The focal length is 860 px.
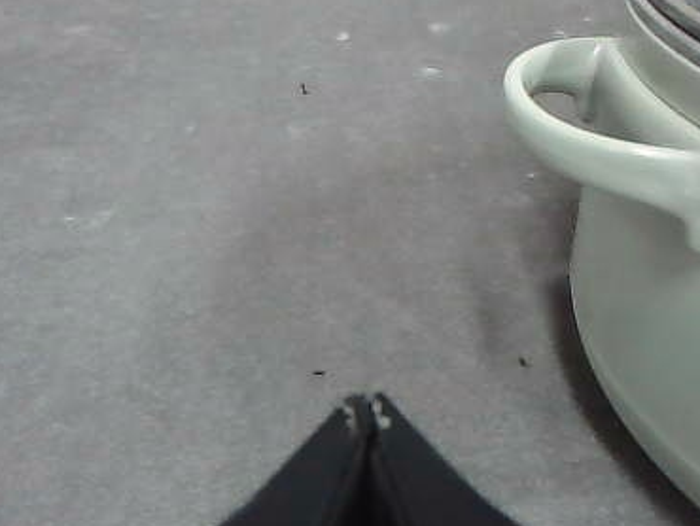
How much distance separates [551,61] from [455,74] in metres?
0.291

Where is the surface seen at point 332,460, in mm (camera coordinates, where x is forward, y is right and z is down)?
(106, -2, 24)

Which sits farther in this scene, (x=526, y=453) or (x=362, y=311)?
(x=362, y=311)

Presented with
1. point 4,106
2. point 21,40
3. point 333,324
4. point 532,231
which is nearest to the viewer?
point 333,324

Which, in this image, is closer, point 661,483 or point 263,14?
point 661,483

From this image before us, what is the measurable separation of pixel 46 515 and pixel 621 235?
0.622ft

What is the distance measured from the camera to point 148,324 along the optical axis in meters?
0.338

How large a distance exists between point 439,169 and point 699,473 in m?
0.228

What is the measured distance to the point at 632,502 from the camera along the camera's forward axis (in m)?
0.256

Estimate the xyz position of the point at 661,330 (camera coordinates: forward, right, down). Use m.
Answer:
(0.221, 0.080, 0.017)

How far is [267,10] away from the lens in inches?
24.44

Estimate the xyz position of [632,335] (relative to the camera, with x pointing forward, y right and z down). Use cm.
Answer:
(23.6, 7.8, 2.0)

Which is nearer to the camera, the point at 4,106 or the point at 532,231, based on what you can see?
the point at 532,231

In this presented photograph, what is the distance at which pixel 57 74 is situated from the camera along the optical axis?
54.6 cm

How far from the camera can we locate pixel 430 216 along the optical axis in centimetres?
38.7

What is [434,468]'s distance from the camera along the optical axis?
4.09 inches

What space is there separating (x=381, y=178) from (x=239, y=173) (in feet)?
0.236

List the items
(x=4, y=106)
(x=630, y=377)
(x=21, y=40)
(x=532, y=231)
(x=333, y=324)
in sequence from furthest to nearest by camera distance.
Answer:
(x=21, y=40)
(x=4, y=106)
(x=532, y=231)
(x=333, y=324)
(x=630, y=377)

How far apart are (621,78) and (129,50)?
1.414ft

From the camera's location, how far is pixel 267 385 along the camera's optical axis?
307 millimetres

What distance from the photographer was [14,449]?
11.41 inches

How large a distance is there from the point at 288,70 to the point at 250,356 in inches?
10.25

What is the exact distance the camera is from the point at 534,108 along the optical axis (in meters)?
0.197
